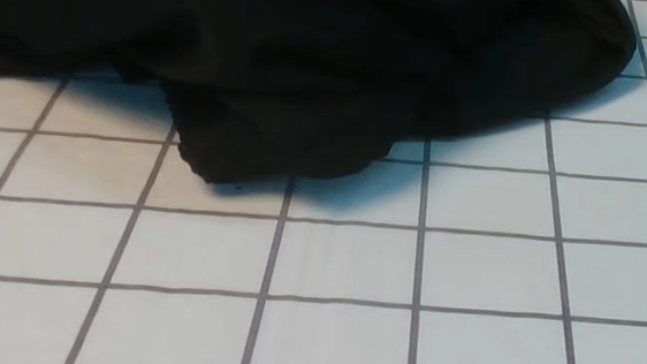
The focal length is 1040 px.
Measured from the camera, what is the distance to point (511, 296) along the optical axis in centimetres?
32.9

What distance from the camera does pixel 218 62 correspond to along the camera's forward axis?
348 millimetres

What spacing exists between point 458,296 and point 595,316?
1.74 inches

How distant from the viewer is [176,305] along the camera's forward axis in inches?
12.93

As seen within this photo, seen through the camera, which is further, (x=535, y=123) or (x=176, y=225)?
(x=535, y=123)

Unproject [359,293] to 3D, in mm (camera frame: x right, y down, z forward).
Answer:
(11, 35, 331)

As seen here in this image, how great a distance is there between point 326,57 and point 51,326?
0.397 feet

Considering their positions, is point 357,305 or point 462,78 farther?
point 462,78

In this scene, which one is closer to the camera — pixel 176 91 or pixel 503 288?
pixel 503 288

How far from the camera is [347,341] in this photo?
31.4 cm

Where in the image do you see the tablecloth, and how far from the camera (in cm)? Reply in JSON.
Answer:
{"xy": [325, 343], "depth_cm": 31.3}

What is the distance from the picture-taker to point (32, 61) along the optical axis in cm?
43.6

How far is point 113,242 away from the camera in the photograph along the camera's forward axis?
35.4 cm

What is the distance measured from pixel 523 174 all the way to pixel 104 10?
0.529ft

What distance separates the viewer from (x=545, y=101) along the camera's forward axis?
0.42 meters

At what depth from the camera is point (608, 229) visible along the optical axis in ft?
1.17

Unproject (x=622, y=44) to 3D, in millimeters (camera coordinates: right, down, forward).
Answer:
(129, -60, 439)

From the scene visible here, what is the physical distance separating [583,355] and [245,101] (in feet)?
0.46
